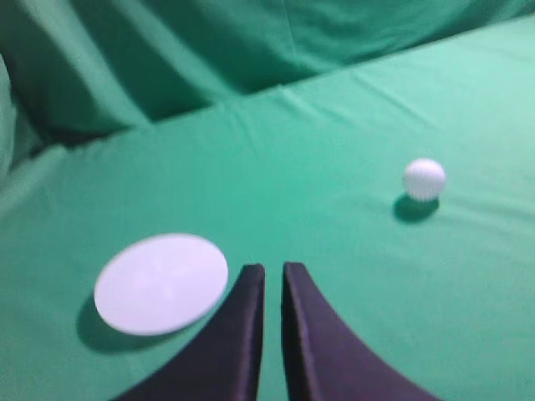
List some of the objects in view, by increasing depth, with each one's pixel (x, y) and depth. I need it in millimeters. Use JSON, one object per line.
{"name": "white plate", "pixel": [161, 284], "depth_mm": 374}
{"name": "white ball", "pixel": [424, 180], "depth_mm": 388}

